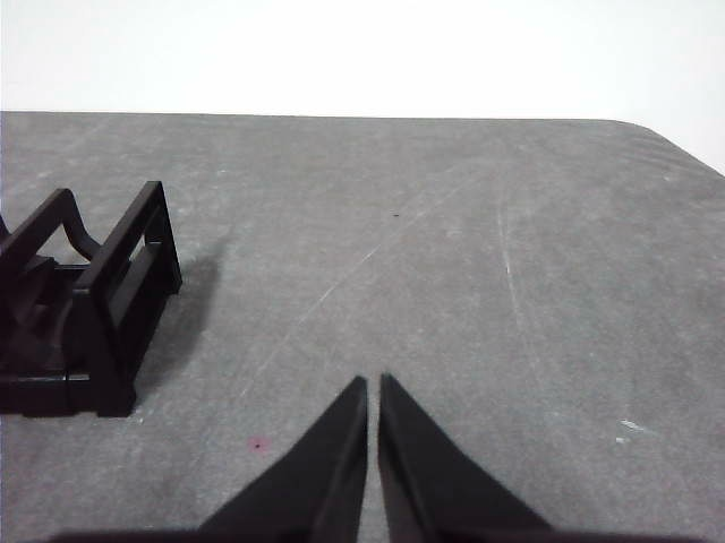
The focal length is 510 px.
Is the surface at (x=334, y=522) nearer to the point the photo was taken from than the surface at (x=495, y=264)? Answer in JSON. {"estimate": true}
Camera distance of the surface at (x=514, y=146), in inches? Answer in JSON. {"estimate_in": 24.8}
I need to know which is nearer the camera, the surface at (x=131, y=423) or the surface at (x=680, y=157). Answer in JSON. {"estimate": "surface at (x=131, y=423)"}
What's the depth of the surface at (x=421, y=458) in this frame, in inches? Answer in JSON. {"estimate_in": 3.2}
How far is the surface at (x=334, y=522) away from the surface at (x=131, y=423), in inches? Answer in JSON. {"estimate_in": 8.5}
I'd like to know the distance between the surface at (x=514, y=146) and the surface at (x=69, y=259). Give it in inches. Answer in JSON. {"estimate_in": 19.4}
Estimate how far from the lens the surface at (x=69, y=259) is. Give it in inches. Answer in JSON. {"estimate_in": 14.9}
